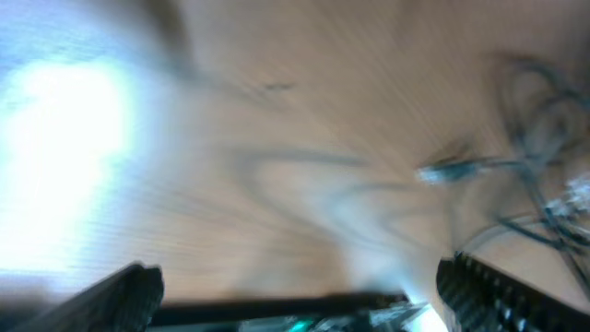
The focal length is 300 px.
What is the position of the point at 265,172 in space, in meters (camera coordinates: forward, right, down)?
(0.190, -0.020, 0.004)

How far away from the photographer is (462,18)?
0.169m

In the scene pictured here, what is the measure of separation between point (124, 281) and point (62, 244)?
11.9 cm

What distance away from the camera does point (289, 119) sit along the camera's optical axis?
0.168 metres

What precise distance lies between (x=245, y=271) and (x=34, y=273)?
148 mm

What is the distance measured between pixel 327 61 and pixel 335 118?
1.57 inches

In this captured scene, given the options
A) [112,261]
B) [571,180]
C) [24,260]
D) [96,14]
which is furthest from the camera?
[571,180]

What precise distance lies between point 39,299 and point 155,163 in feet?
0.419

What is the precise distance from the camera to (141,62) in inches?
4.60

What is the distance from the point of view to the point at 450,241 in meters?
0.481

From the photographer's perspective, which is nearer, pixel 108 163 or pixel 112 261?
pixel 108 163

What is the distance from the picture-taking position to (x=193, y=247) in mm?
213

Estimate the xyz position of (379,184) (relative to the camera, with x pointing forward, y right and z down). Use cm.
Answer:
(26.0, 7.1, 1.6)

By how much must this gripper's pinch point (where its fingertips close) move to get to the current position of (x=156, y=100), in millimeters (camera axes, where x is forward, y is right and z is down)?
(34, -60, -63)

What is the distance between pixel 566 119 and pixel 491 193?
12.0 centimetres

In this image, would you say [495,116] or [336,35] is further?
[495,116]

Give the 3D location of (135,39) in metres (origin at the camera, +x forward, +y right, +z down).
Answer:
(0.111, -0.061, -0.048)

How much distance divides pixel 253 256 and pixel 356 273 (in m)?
0.197

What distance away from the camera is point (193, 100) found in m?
0.137

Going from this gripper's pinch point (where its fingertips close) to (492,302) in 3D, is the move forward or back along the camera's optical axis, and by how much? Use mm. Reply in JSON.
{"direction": "back", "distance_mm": 22}

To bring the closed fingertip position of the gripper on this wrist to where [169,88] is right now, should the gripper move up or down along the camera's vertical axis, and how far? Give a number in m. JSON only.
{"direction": "up", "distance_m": 0.068}

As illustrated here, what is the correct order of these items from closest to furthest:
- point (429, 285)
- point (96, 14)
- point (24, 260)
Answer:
point (96, 14)
point (24, 260)
point (429, 285)

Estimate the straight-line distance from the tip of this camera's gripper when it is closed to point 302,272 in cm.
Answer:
24.4

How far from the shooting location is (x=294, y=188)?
21.4 centimetres

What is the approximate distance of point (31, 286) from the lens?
6.92 inches

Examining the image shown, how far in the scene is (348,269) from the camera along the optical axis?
376mm

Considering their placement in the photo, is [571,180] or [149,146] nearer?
[149,146]
